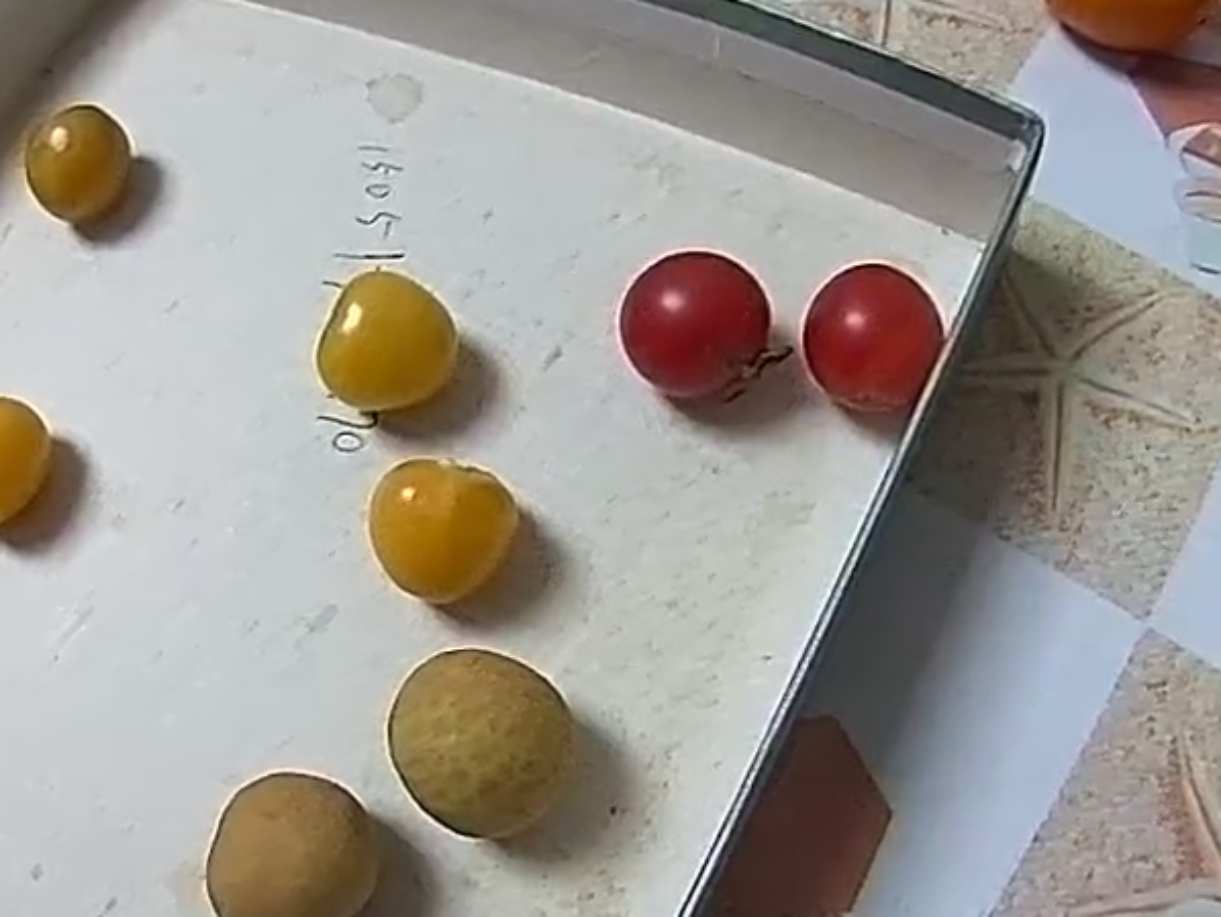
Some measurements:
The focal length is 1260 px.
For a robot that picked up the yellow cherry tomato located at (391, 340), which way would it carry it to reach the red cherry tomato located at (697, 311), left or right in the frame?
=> right
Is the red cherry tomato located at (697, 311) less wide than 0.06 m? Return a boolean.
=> true
